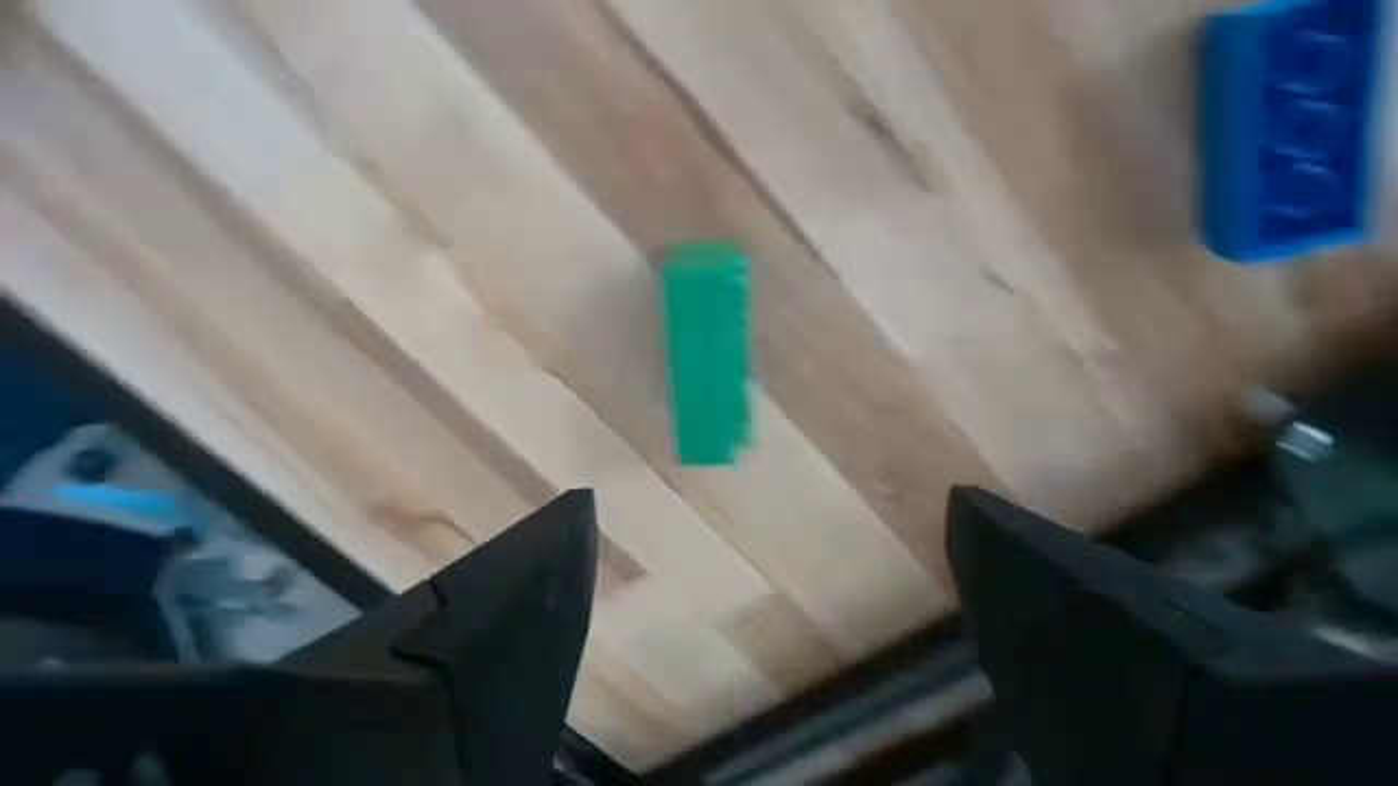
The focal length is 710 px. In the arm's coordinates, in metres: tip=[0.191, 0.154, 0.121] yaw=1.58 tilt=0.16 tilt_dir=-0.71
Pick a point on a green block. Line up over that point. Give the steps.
Green block: pixel (704, 352)
Where the gripper would land: (790, 258)
Offset right in the image: about -0.024 m
Offset up in the image: about -0.020 m
Image right, in the arm's axes = (cos(yaw), sin(yaw)) = (cos(1.58), sin(1.58)) = (-0.009, 1.000)
Image up, in the arm's axes = (-sin(yaw), cos(yaw)) = (-1.000, -0.009)
Move = offset right * image right + offset up * image up = -0.024 * (-0.009, 1.000) + (-0.020) * (-1.000, -0.009) = (0.020, -0.024) m
New position = tip + move = (0.191, 0.154) + (0.020, -0.024) = (0.211, 0.130) m
Distance to move = sqrt(0.020^2 + (-0.024)^2) = 0.031 m
Already lined up (within 0.02 m)? 0.031 >= 0.02, so no
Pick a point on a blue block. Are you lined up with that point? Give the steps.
Blue block: pixel (1289, 127)
Where the gripper would land: (790, 258)
Offset right in the image: about 0.125 m
Offset up in the image: about 0.045 m
Image right, in the arm's axes = (cos(yaw), sin(yaw)) = (cos(1.58), sin(1.58)) = (-0.009, 1.000)
Image up, in the arm's axes = (-sin(yaw), cos(yaw)) = (-1.000, -0.009)
Move = offset right * image right + offset up * image up = 0.125 * (-0.009, 1.000) + 0.045 * (-1.000, -0.009) = (-0.046, 0.125) m
New position = tip + move = (0.191, 0.154) + (-0.046, 0.125) = (0.145, 0.279) m
Distance to move = sqrt((-0.046)^2 + 0.125^2) = 0.133 m
Lined up (within 0.02 m)? 0.133 >= 0.02, so no
